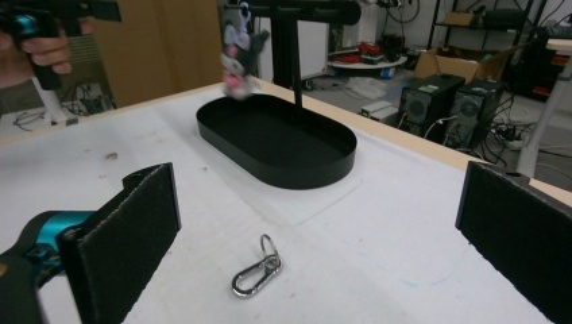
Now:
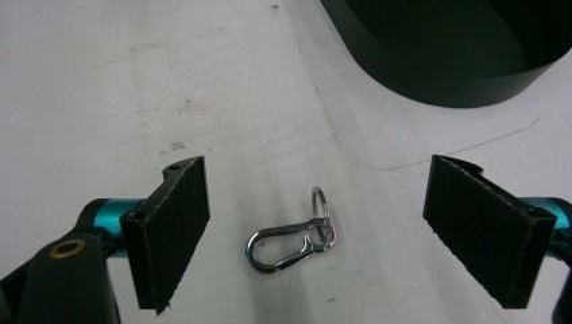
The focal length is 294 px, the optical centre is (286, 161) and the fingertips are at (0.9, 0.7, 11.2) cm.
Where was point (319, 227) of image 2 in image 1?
[271, 261]
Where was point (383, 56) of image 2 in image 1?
[275, 171]
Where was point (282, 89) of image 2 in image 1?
[224, 206]
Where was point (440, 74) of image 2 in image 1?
[305, 170]
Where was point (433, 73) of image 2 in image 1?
[302, 171]
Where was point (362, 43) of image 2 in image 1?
[263, 171]
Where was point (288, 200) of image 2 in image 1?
[247, 256]
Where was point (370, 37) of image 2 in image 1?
[265, 165]
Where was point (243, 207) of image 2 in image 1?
[221, 270]
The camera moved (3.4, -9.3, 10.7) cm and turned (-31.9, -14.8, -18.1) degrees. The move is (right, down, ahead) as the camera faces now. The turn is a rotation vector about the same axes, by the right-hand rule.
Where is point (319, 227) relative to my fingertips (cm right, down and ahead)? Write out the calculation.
Same point in image 1: (271, 261)
Lens distortion: small
With the camera's turn undone = (271, 261) rotated by (31.9, 14.8, 18.1) degrees = (344, 97)
Disparity in y = 97 - 227 = -130 px
Pixels from centre = 97 - 161 = -64 px
Depth = (focal length * move down - pixels from centre * move ahead) / disparity = (294 * (-9.3) - (-64) * 10.7) / (-130) = (-2734.2 - (-684.8)) / (-130) = -2049.4 / (-130) = 15.8 cm
Right of the camera = (x - centre x) * depth / focal length = (319 - 286) * 15.8 / 294 = 1.8 cm
Down from the camera = (y - centre y) * depth / focal length = (227 - 161) * 15.8 / 294 = 3.5 cm
From the fingertips = (right, down, depth) - fingertips = (1.8, 3.5, 15.8) - (0.9, 0.7, 11.2) = (0.9, 2.8, 4.6) cm
Would the fingertips close on that exact spot? no
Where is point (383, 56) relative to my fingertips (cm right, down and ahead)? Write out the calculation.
Same point in image 1: (275, 171)
Lens distortion: small
With the camera's turn undone = (275, 171) rotated by (31.9, 14.8, 18.1) degrees = (384, 0)
Disparity in y = 0 - 56 = -56 px
Pixels from centre = 0 - 161 = -161 px
Depth = (focal length * move down - pixels from centre * move ahead) / disparity = (294 * (-9.3) - (-161) * 10.7) / (-56) = (-2734.2 - (-1722.7)) / (-56) = -1011.5 / (-56) = 18.1 cm
Right of the camera = (x - centre x) * depth / focal length = (383 - 286) * 18.1 / 294 = 6.0 cm
Down from the camera = (y - centre y) * depth / focal length = (56 - 161) * 18.1 / 294 = -6.5 cm
From the fingertips = (right, down, depth) - fingertips = (6.0, -6.5, 18.1) - (0.9, 0.7, 11.2) = (5.1, -7.2, 6.9) cm
Would the fingertips close on that exact spot? no
